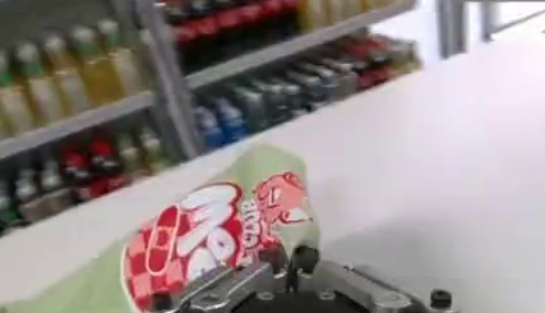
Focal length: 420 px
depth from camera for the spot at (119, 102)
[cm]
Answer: 114.5 centimetres.
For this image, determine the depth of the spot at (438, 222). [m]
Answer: 0.346 metres.
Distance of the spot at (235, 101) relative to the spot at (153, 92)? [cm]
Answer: 32.7 centimetres.
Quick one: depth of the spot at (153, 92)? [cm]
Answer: 116.5 centimetres.
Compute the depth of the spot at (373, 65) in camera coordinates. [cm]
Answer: 149.5 centimetres.
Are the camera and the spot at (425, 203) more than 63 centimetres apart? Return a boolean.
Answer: False
